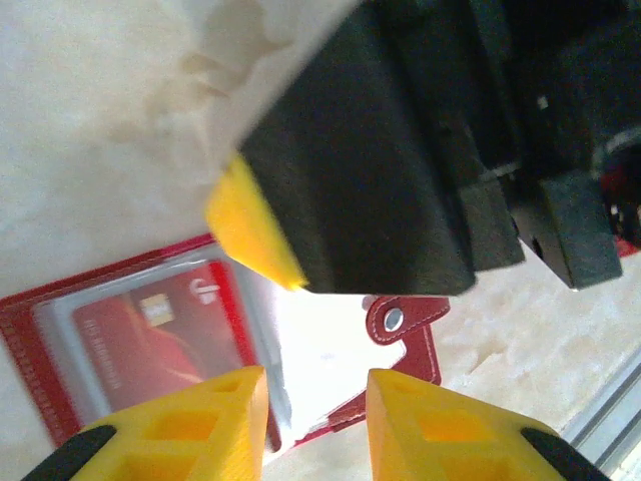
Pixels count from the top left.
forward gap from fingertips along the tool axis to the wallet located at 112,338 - 4.8 cm
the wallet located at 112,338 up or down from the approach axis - down
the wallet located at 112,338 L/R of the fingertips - left
